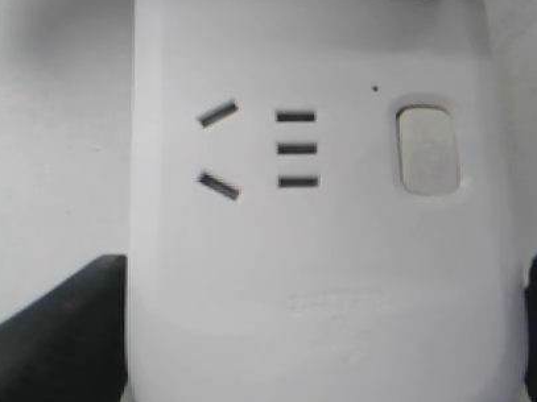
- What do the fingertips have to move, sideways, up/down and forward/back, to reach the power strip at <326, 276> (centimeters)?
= 0.2 to the left, 1.2 up, 0.2 back
